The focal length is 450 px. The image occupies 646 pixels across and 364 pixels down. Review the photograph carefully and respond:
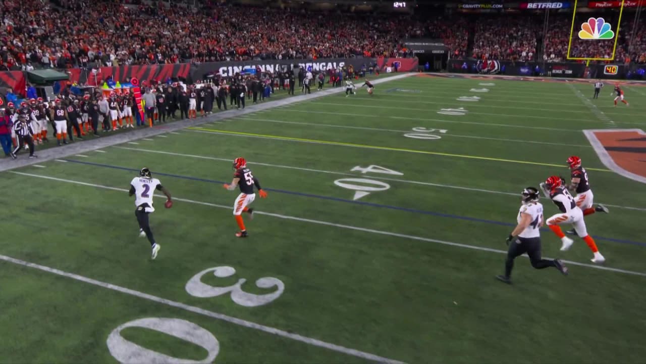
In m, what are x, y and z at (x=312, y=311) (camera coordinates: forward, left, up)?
(6.18, 0.14, -1.76)

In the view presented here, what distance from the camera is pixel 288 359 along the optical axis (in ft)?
17.2

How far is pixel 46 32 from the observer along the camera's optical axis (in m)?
24.8

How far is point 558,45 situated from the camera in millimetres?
50312

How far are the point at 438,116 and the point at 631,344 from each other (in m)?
17.4

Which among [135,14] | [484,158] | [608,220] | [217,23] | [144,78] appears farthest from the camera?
[217,23]

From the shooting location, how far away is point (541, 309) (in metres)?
6.24

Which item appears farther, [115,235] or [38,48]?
[38,48]

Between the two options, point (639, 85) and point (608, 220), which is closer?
point (608, 220)

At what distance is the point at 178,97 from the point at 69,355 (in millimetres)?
15827

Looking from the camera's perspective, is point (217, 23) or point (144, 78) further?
point (217, 23)

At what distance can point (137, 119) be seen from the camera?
1867 centimetres

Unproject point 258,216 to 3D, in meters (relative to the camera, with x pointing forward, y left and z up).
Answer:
(9.58, 1.37, -0.72)

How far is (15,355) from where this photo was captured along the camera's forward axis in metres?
5.21

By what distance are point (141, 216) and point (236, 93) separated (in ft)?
52.7

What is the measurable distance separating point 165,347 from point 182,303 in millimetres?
987

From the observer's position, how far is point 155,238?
27.7ft

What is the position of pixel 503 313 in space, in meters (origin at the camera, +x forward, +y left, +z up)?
(6.14, -2.45, -1.78)

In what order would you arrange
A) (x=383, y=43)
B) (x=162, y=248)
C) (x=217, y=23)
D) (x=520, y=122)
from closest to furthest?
(x=162, y=248)
(x=520, y=122)
(x=217, y=23)
(x=383, y=43)

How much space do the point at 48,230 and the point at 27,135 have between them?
6.10 metres

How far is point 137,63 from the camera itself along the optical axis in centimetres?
2648

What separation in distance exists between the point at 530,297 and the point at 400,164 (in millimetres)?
7396

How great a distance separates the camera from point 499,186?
1162 centimetres
